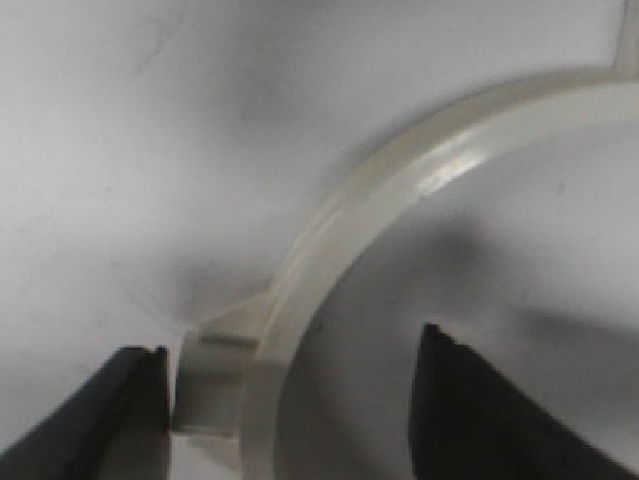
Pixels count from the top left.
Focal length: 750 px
depth from camera for pixel (362, 187)
Use cm. Tell me briefly.
Answer:
Somewhere near 13.1cm.
From the camera's point of view, is pixel (409, 272) more than 6cm away? Yes or no?
Answer:
yes
Can you measure pixel (321, 132) to pixel (233, 313), in cm? Tell me briefly.
Answer:
The distance is about 3.7cm.
Compute the depth of pixel (572, 353) in camera coordinates. Use cm. Tell me briefly.
Answer:
Its depth is about 14.8cm.
What is the distance between the camera and pixel (619, 447), in cm? Tell me briefly.
Answer:
The camera is 15.4cm from pixel (619, 447).
Can you tell how far pixel (233, 313) is from the camera, in cm? Tell me briefly.
Answer:
13.9cm, roughly.
